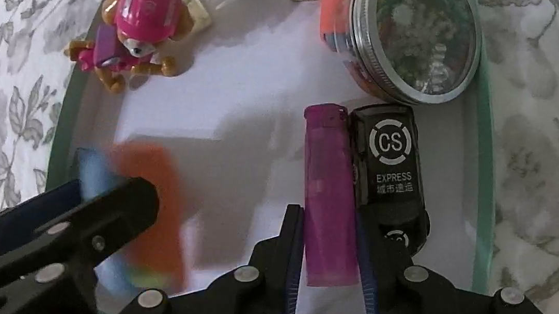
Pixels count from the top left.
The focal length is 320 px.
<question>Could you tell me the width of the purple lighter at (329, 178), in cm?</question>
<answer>1.9 cm.</answer>
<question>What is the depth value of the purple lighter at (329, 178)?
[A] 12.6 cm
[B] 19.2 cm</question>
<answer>A</answer>
